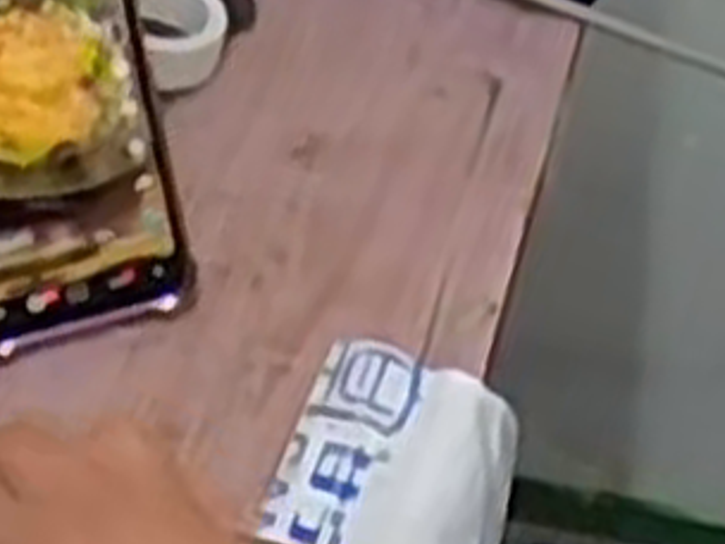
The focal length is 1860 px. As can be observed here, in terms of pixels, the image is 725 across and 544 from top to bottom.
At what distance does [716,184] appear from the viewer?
113.6 cm

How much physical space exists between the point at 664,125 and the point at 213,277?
1.678 feet

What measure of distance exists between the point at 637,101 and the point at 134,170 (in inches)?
20.53

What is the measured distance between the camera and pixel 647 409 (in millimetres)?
1330

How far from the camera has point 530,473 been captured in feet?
4.72

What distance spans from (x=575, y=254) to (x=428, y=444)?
629mm

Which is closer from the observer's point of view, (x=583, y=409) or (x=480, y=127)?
(x=480, y=127)

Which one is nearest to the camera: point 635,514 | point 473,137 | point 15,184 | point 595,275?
point 15,184

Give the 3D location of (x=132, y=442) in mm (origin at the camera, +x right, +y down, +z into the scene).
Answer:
(-56, 41, 451)

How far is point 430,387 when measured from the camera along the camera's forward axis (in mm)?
604

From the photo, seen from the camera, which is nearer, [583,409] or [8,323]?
[8,323]

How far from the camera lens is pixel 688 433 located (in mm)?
1345

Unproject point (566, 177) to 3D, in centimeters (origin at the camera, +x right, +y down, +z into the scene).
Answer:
(12.6, -5.8, 114.7)

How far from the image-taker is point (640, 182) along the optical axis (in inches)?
45.08

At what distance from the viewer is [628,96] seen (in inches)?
42.01

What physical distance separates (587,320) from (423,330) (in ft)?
2.14

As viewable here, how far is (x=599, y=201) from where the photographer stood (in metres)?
1.16

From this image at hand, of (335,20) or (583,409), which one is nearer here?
(335,20)

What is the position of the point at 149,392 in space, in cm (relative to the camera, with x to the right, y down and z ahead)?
(-7.0, 3.9, 61.5)

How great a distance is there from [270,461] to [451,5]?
0.24 m

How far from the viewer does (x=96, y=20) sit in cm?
58.5

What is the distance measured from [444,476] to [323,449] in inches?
1.58

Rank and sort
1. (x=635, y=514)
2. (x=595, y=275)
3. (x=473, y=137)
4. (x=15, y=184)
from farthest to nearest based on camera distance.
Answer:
(x=635, y=514)
(x=595, y=275)
(x=473, y=137)
(x=15, y=184)
